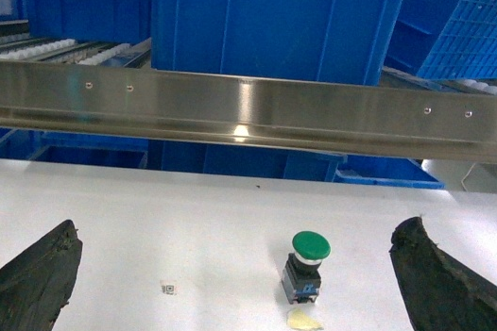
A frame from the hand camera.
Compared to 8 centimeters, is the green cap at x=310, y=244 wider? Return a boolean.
false
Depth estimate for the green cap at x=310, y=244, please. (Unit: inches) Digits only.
15
